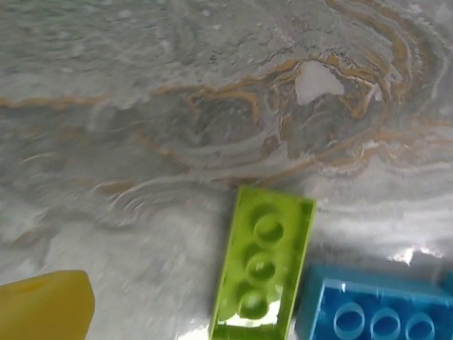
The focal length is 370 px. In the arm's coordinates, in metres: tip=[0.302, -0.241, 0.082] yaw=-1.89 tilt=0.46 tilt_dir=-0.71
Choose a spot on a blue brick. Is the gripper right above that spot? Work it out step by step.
Blue brick: pixel (364, 318)
Where the gripper would land: (250, 235)
Gap right in the picture ≈ 0.044 m
Gap up in the picture ≈ -0.033 m
Picture right, in the arm's axes = (cos(yaw), sin(yaw)) = (cos(-1.89), sin(-1.89)) = (-0.314, -0.949)
Picture up, in the arm's axes = (-sin(yaw), cos(yaw)) = (0.949, -0.314)
Move = gap right × picture right + gap up × picture up = 0.044 × (-0.314, -0.949) + (-0.033) × (0.949, -0.314) = (-0.045, -0.031) m
New position = tip + move = (0.302, -0.241) + (-0.045, -0.031) = (0.257, -0.272) m
Distance to move = √((-0.045)² + (-0.031)²) = 0.055 m
Lined up (within 0.02 m)? 0.055 ≥ 0.02, so no
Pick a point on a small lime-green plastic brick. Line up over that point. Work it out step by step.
Small lime-green plastic brick: pixel (272, 222)
Where the gripper would land: (250, 235)
Gap right in the picture ≈ 0.009 m
Gap up in the picture ≈ 0.005 m
Picture right, in the arm's axes = (cos(yaw), sin(yaw)) = (cos(-1.89), sin(-1.89)) = (-0.314, -0.949)
Picture up, in the arm's axes = (-sin(yaw), cos(yaw)) = (0.949, -0.314)
Move = gap right × picture right + gap up × picture up = 0.009 × (-0.314, -0.949) + 0.005 × (0.949, -0.314) = (0.002, -0.010) m
New position = tip + move = (0.302, -0.241) + (0.002, -0.010) = (0.304, -0.251) m
Distance to move = √(0.002² + (-0.010)²) = 0.010 m
Lined up before moving (within 0.02 m)? 0.010 < 0.02, so yes
